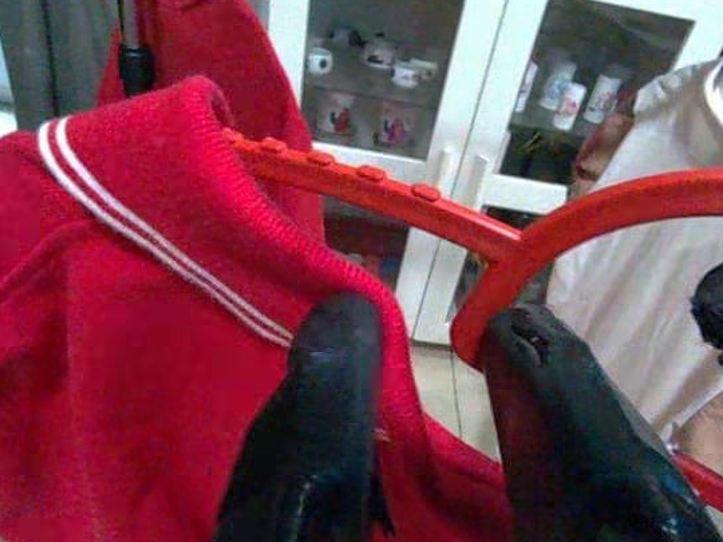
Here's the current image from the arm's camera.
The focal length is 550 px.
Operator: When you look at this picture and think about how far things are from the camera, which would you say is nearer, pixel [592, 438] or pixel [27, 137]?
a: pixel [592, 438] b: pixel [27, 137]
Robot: a
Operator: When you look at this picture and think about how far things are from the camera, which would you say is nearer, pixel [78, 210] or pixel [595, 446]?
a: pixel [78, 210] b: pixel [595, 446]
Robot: b
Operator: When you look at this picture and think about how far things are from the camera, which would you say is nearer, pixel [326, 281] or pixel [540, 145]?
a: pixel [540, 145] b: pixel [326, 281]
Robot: b
